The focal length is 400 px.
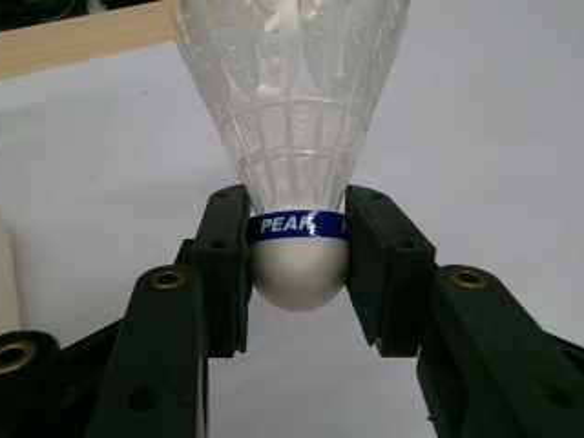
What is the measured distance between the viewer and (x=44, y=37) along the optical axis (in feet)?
1.038

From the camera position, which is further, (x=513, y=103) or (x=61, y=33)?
(x=61, y=33)

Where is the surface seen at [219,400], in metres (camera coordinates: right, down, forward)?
(-0.029, 0.073, 0.158)

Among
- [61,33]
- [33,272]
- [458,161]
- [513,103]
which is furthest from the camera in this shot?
[61,33]

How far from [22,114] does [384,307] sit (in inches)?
10.30

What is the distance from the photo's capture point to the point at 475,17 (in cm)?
32.1

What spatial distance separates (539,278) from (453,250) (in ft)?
0.136

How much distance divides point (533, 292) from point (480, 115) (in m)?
0.121

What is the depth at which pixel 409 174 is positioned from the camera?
0.752 ft

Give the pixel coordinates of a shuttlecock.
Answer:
(298, 156)

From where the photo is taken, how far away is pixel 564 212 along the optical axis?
220mm

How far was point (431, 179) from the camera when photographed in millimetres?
228

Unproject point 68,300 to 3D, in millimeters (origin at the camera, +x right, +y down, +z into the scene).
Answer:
(-103, 37, 176)

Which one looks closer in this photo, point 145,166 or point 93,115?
point 145,166

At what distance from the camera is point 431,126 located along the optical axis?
9.88 inches

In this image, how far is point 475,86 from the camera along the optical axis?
275mm

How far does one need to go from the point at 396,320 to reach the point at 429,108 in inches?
8.45

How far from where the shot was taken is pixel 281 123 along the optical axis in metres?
0.079
